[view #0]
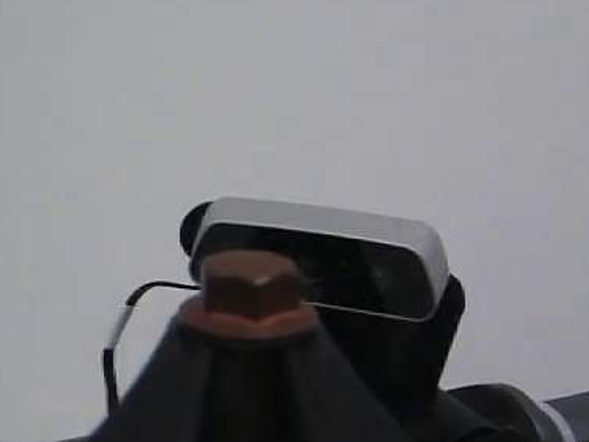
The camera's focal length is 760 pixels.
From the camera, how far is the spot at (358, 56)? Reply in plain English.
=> Around 55.7 centimeters.
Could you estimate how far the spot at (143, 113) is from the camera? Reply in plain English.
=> The depth is 59.2 centimeters.
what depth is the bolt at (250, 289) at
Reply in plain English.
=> Depth: 10.7 centimeters.
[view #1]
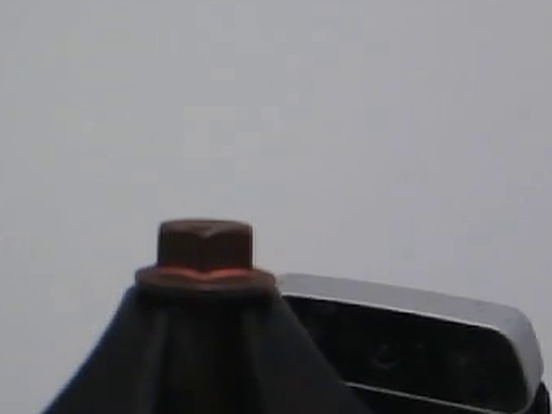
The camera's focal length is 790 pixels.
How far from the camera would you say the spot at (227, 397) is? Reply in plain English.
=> Close to 11.1 centimeters.
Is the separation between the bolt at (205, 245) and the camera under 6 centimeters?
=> no
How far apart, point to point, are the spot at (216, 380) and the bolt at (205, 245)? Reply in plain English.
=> About 1.8 centimeters apart.
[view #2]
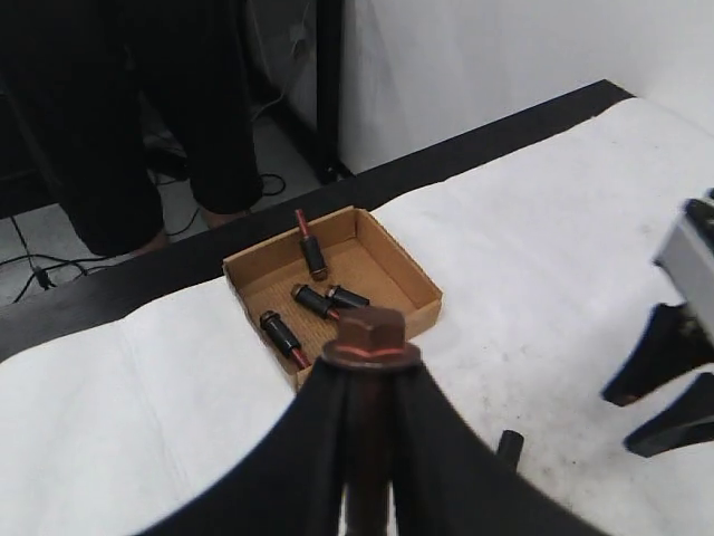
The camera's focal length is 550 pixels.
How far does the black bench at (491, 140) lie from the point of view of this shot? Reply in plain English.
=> Close to 74.2 centimeters.
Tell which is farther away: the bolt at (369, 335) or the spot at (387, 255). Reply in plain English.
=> The spot at (387, 255) is further.
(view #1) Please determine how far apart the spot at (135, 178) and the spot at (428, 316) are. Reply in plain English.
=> Just about 38.6 centimeters.
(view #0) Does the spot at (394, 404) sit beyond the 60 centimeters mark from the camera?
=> no
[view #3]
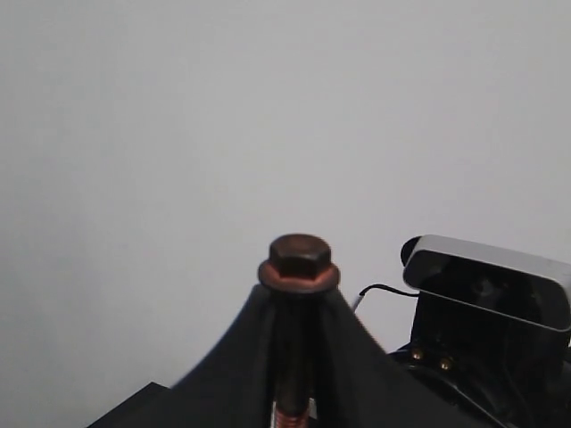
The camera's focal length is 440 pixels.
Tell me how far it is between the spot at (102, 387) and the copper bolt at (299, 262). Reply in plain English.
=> Roughly 74.5 centimeters.
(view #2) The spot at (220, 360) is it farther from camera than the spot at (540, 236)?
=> no
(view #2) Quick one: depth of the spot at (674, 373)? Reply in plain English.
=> The camera is 34.2 centimeters from the spot at (674, 373).
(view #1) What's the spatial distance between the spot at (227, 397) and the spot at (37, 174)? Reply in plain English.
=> 49.7 centimeters or so.
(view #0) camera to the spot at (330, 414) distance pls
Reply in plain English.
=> 8.9 centimeters, roughly.
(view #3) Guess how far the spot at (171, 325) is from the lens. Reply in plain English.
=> 66.1 centimeters or so.
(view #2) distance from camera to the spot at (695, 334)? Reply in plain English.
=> Looks like 30.9 centimeters.
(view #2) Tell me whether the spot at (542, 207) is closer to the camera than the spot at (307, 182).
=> yes
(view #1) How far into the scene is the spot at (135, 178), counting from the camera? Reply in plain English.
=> 56.6 centimeters, roughly.
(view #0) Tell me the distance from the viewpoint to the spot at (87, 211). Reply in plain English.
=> It's roughly 61.7 centimeters from the lens.
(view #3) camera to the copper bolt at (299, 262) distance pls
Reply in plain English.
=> About 10.3 centimeters.
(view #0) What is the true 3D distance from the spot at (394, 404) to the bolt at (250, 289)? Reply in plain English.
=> Roughly 16.8 centimeters in a straight line.
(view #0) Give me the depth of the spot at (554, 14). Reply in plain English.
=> Looks like 53.1 centimeters.
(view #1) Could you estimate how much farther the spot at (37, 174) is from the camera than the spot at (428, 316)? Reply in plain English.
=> Just about 36.8 centimeters.
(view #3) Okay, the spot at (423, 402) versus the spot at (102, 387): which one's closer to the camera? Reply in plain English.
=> Closer: the spot at (423, 402)
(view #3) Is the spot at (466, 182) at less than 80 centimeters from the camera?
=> yes
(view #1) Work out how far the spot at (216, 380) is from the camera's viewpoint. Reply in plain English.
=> Maybe 10.8 centimeters.
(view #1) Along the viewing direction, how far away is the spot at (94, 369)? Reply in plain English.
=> Roughly 9.1 centimeters from the viewpoint.
